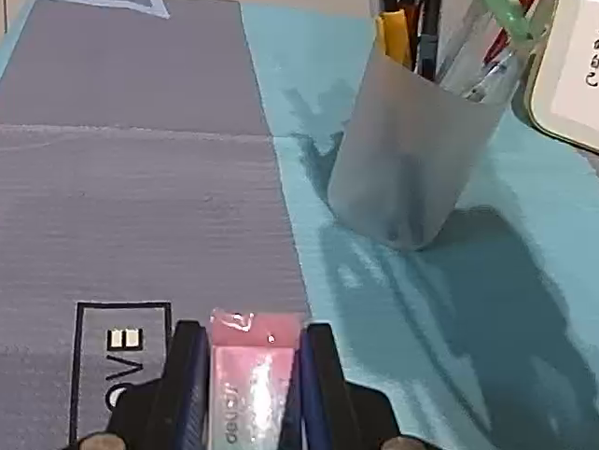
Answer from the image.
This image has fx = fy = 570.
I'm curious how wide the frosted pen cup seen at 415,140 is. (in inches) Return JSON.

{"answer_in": 2.5}

